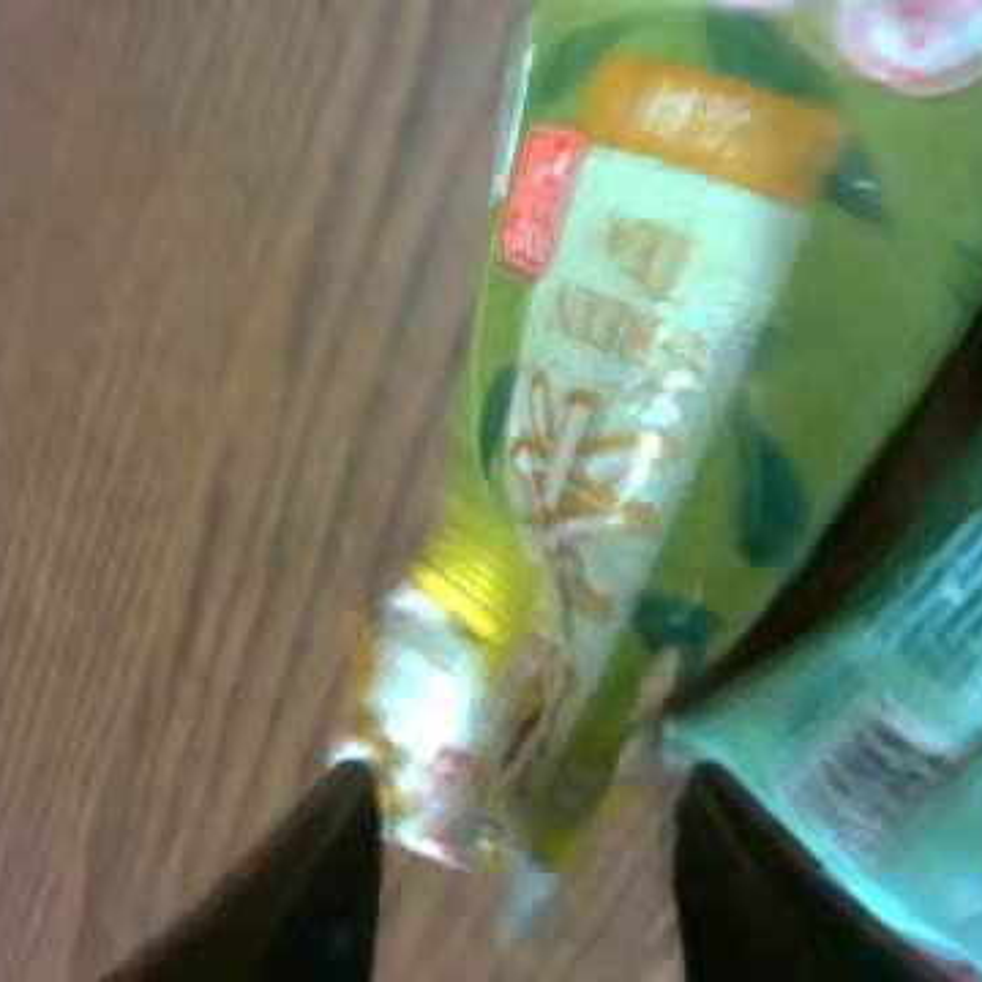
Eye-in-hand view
In this wrist-cam shot, should you move up or down to point straight at the packet at (778,178)? Answer: up
Checking alignment with the packet at (778,178): does the arm go left or right? Answer: right
How far is it, along the gripper's heading, from the fingertips to the packet at (778,178)? Answer: 0.039 m
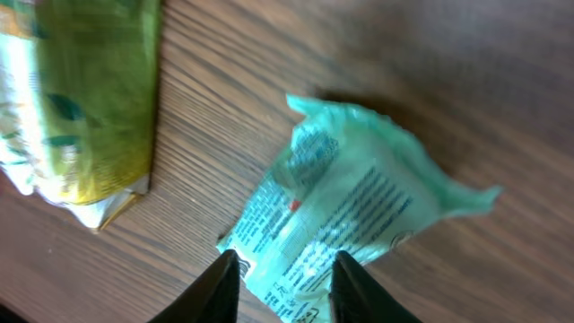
In this wrist-cam shot, should you move up or down to point straight at the packet at (78,45)? Answer: up
Checking alignment with the packet at (78,45): does the arm go left or right? Answer: left
How far is it, along the gripper's heading, from the fingertips to the packet at (78,45)? Answer: 0.045 m
